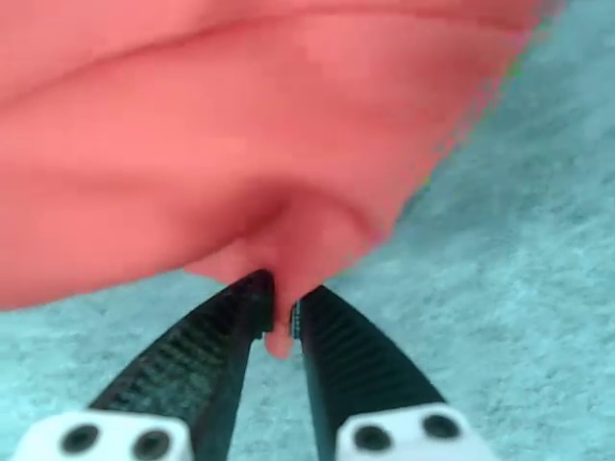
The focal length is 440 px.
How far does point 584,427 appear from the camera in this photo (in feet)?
0.590

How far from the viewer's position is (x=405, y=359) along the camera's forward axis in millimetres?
96

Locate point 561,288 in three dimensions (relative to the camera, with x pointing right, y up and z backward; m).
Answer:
(0.079, -0.019, -0.133)

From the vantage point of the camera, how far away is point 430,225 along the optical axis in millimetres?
118

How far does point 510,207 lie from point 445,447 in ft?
0.221

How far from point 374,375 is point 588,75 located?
0.265 feet

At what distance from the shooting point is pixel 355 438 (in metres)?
0.075

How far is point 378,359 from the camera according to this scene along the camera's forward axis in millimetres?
97

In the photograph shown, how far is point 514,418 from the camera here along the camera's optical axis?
173mm

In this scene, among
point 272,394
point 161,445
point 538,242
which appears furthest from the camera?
point 272,394

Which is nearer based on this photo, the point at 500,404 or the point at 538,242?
the point at 538,242

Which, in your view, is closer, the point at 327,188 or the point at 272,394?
the point at 327,188

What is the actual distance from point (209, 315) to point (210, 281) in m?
0.019

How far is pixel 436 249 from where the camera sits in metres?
0.123

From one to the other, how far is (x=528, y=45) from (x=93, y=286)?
0.403ft

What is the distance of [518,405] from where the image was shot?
16.8 cm

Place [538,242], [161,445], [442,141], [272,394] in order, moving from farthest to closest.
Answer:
1. [272,394]
2. [538,242]
3. [442,141]
4. [161,445]

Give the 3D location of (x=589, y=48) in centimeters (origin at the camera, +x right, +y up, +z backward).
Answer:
(6.2, 3.8, -9.3)

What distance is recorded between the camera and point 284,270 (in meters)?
0.124

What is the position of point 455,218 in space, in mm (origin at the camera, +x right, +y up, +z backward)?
(41, 2, -117)

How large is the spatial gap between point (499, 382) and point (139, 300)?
5.05 inches

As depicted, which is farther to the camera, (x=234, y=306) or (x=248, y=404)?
(x=248, y=404)
